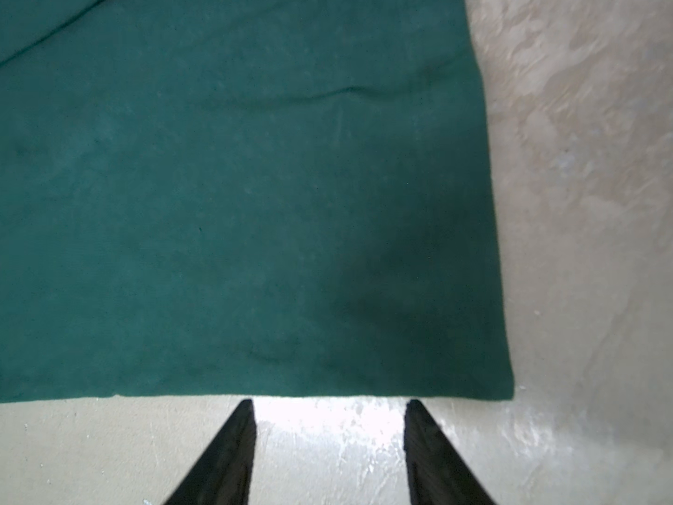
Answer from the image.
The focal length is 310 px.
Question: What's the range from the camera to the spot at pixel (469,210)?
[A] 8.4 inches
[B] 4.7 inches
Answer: [B]

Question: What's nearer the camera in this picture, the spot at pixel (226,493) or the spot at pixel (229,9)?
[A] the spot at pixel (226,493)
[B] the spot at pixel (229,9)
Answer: [A]

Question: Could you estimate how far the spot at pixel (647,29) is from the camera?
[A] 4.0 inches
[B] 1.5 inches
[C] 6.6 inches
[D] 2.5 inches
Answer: [A]

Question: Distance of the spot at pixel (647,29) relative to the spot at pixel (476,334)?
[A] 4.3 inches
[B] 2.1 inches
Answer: [A]

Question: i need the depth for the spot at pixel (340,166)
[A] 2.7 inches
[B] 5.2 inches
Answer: [B]

